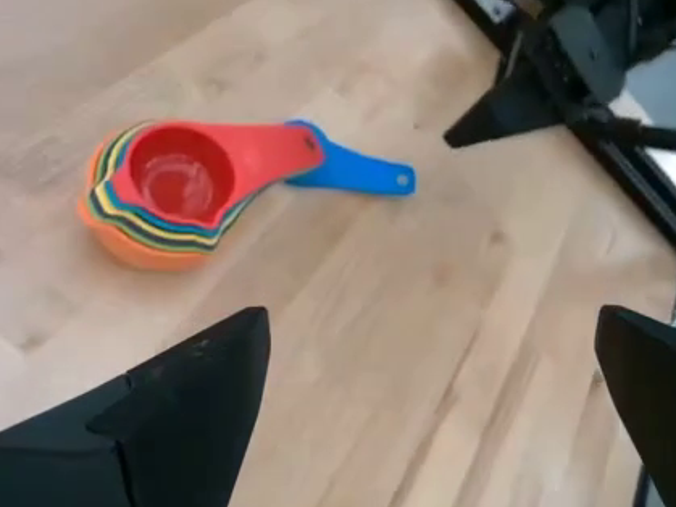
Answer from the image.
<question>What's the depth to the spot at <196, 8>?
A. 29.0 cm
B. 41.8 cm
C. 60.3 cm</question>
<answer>B.</answer>
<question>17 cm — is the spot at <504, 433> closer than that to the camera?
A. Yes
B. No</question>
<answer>B.</answer>
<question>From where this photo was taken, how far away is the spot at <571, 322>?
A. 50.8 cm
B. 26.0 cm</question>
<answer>A.</answer>
